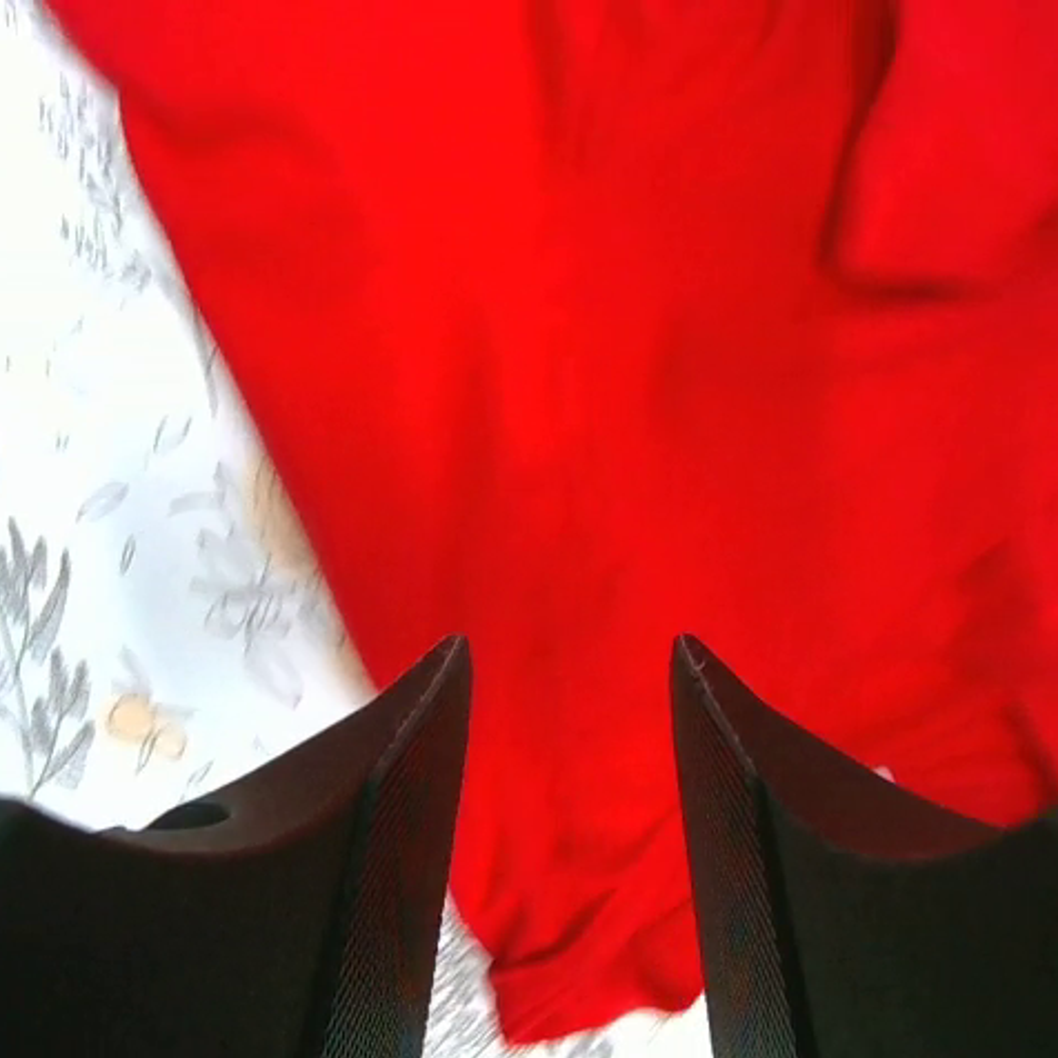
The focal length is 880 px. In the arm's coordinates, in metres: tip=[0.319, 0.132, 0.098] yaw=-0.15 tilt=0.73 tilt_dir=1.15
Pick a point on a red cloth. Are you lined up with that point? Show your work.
Red cloth: at (750, 323)
Going straight down, the gripper lands at: (498, 564)
Error right in the image ≈ 0.067 m
Error up in the image ≈ 0.063 m
Image right, in the arm's axes = (cos(yaw), sin(yaw)) = (cos(-0.15), sin(-0.15)) = (0.989, -0.149)
Image up, in the arm's axes = (-sin(yaw), cos(yaw)) = (0.149, 0.989)
Move = error right × image right + error up × image up = 0.067 × (0.989, -0.149) + 0.063 × (0.149, 0.989) = (0.076, 0.052) m
Goal = tip + move = (0.319, 0.132) + (0.076, 0.052) = (0.395, 0.184) m
Length of the move = √(0.076² + 0.052²) = 0.092 m
Lined up (within 0.02 m)? 0.092 ≥ 0.02, so no
